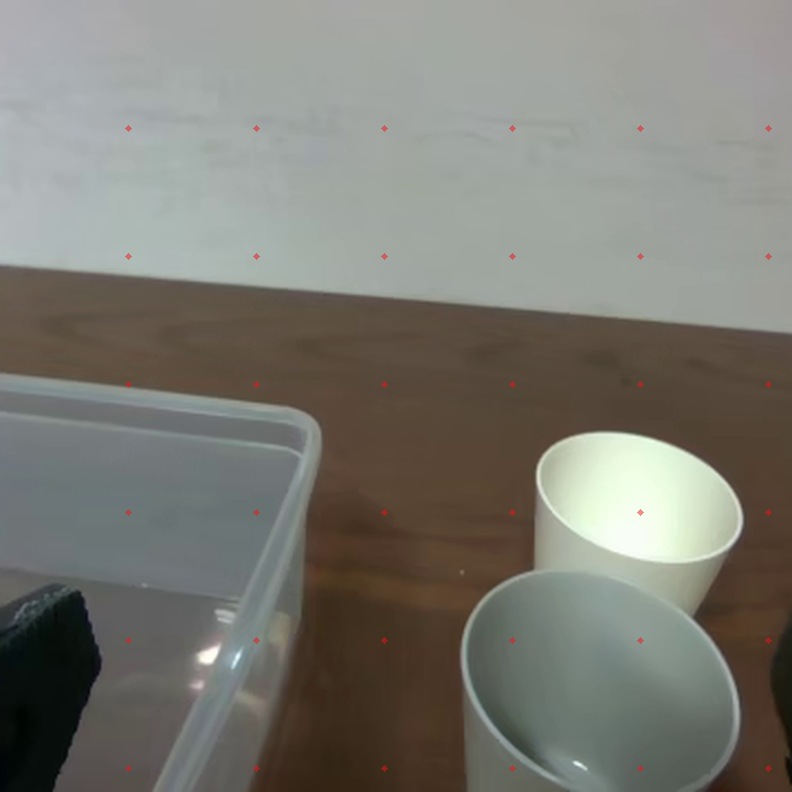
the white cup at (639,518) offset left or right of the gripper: 9 centimeters right
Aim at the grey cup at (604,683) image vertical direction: Down
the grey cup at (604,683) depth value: 24 centimeters
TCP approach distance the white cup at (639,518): 18 centimeters
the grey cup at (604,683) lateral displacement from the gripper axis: 6 centimeters right
